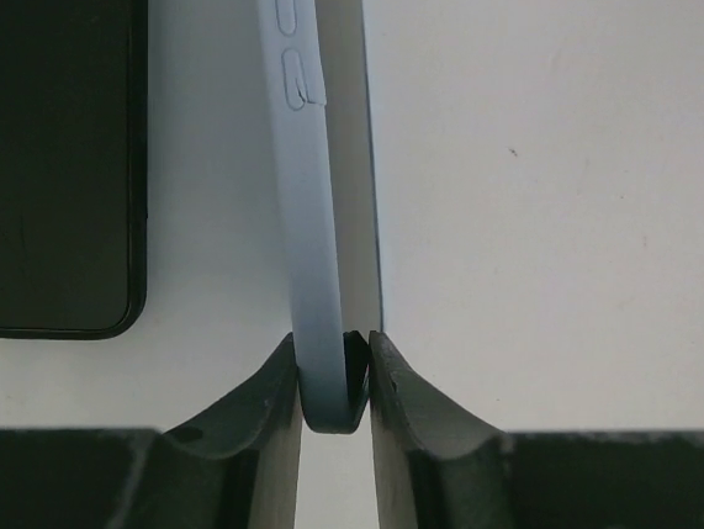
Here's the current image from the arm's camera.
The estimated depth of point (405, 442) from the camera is 6.7 centimeters.
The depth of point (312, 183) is 9.3 centimeters.
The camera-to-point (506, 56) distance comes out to 17.2 centimeters.
